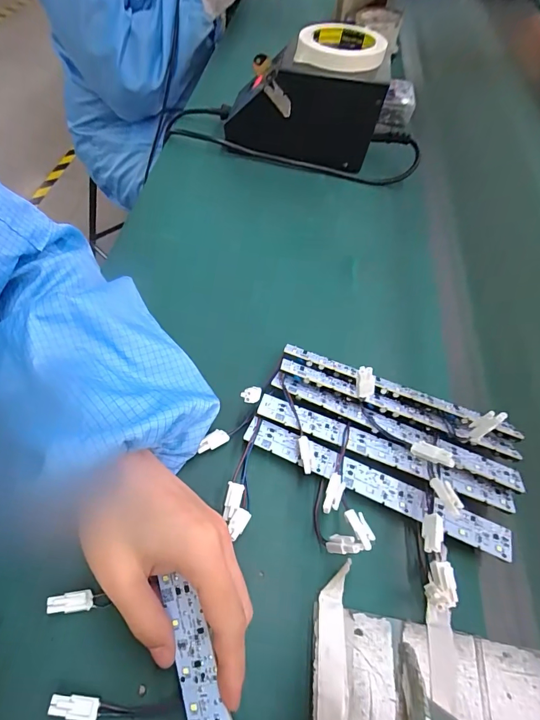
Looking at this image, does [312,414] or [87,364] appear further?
[312,414]

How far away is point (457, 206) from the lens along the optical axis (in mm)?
500

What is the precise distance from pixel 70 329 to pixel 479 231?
0.436 metres

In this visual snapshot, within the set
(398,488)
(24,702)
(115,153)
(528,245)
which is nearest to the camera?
(24,702)

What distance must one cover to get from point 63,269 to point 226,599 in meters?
0.256

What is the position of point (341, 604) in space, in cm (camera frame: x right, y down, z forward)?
(4.3, 15.9, 24.9)

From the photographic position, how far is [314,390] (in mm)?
327

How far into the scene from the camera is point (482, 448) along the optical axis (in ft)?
1.082

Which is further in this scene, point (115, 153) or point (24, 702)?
point (115, 153)

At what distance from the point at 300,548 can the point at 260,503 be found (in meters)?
0.040

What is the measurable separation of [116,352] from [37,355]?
5.2cm

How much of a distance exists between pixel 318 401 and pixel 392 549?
4.58 inches

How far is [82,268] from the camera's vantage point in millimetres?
300

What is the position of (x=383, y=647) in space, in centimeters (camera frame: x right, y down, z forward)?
(6.7, 17.9, 24.1)

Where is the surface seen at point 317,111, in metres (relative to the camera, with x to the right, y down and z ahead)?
(0.049, -0.294, 0.518)

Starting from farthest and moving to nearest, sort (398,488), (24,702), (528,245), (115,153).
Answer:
(115,153)
(528,245)
(398,488)
(24,702)

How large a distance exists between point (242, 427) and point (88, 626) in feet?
0.552

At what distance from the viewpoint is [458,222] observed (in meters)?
0.490

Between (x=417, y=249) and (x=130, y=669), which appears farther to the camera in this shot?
(x=417, y=249)

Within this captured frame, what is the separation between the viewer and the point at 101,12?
0.690m

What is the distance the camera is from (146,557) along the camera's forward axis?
0.621 ft

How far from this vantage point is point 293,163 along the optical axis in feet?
1.821

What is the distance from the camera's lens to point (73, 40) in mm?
773
